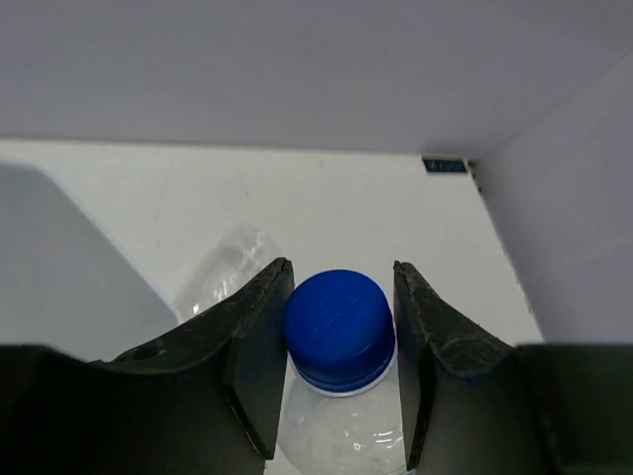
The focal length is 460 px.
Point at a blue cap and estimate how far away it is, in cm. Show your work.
Location: (339, 333)
Edges: (327, 272), (351, 391)
Span in the image = √((351 - 327)² + (391 - 272)²) = 121 px
Physical span ≈ 3.3 cm
Depth = focal length · physical span / span in the image = 460 · 3.3 / 121 = 12.5 cm
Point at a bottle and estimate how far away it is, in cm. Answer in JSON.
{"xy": [331, 355], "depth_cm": 11.8}
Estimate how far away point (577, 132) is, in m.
0.756
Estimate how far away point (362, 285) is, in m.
0.131
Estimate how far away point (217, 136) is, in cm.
56.6
